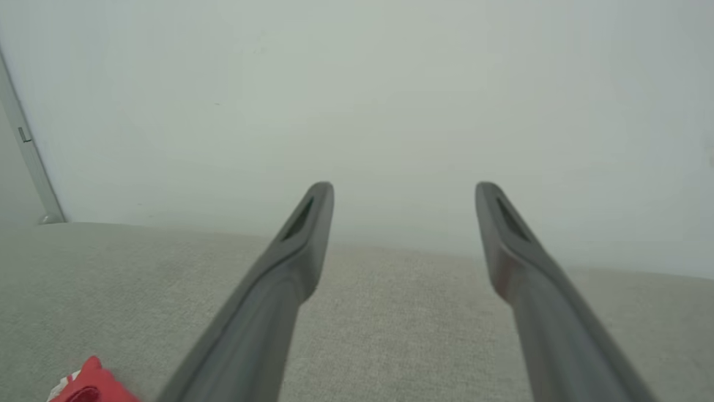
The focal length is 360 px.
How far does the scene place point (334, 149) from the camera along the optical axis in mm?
651

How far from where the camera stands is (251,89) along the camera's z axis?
662mm

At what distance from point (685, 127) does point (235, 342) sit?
2.065 feet

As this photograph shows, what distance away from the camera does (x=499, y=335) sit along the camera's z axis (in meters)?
0.314

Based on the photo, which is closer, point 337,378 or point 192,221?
point 337,378

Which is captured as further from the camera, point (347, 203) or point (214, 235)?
point (347, 203)

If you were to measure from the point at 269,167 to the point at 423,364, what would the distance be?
0.518m

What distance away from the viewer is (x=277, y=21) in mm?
592

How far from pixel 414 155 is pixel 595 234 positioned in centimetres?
32.7

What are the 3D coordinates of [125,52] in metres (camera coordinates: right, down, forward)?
(-0.456, -0.294, 0.728)

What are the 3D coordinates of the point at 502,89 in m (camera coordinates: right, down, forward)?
(0.220, -0.169, 0.511)

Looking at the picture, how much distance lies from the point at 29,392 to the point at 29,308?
0.139 m

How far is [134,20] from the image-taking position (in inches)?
27.16

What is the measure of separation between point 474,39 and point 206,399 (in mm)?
549

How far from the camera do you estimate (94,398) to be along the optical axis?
0.266 metres

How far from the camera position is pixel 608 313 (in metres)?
0.327

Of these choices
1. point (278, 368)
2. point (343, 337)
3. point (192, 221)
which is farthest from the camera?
point (192, 221)

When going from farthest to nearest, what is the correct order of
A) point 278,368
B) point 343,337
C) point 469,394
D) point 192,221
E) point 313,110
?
point 192,221, point 313,110, point 343,337, point 469,394, point 278,368

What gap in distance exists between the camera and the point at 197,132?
0.745 metres

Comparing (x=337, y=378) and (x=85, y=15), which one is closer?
(x=337, y=378)

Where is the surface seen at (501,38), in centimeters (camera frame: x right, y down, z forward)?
(21.0, -23.7, 48.3)

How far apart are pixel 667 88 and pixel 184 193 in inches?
35.65

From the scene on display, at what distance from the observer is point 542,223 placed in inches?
22.64
